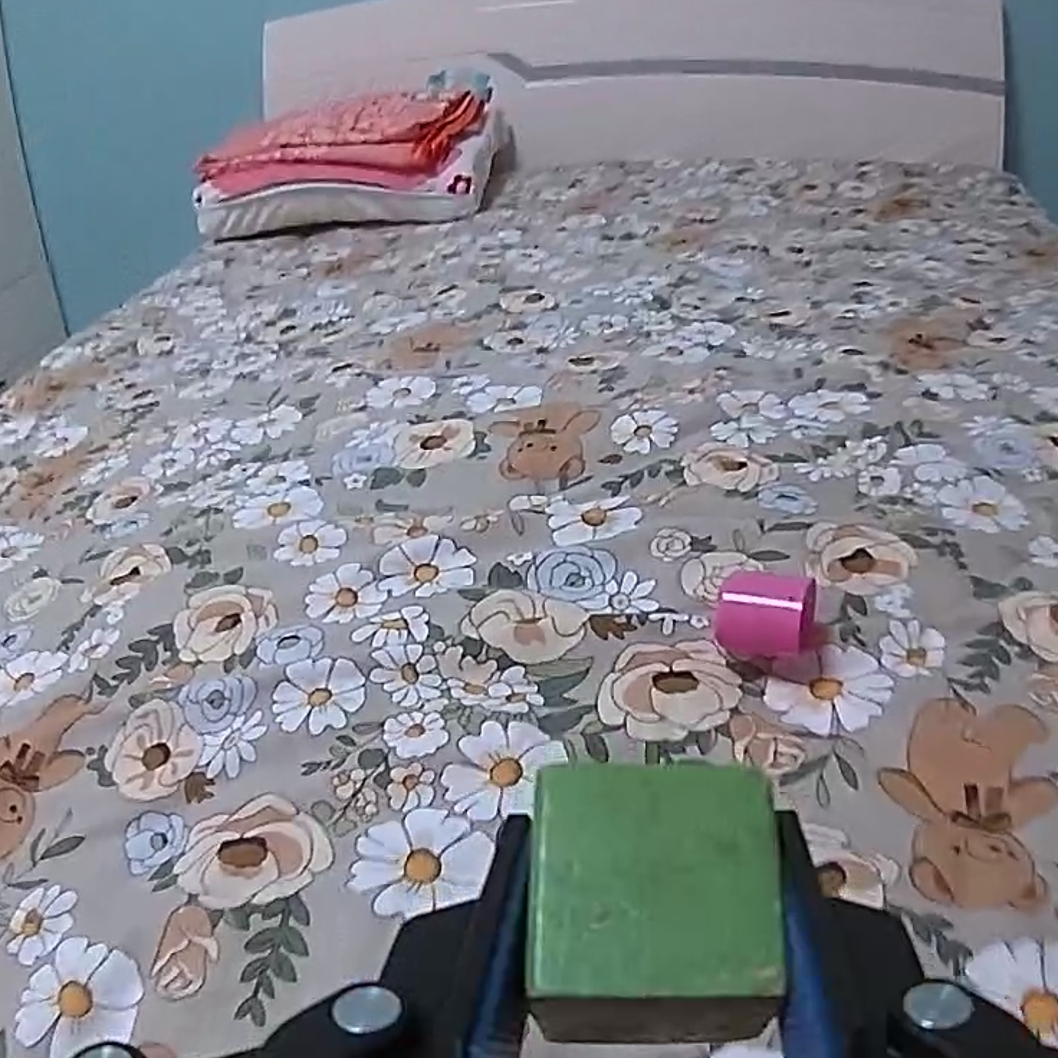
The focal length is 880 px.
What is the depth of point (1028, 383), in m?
0.89
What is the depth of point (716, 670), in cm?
55.4
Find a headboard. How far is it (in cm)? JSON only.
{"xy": [607, 68], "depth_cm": 170.5}
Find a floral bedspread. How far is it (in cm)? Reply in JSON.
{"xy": [193, 677], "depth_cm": 55.4}
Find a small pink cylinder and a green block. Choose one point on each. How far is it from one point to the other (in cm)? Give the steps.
Small pink cylinder: pixel (759, 613), depth ≈ 53.2 cm
Green block: pixel (656, 866), depth ≈ 9.8 cm
Offset in the image plane ≈ 7.5 cm
Depth offset = 53.2 - 9.8 = 43.4 cm
Total distance = √(offset in the image plane² + depth offset²) = √(7.5² + 43.4²) = 44.0 cm
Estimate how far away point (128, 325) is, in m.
1.25
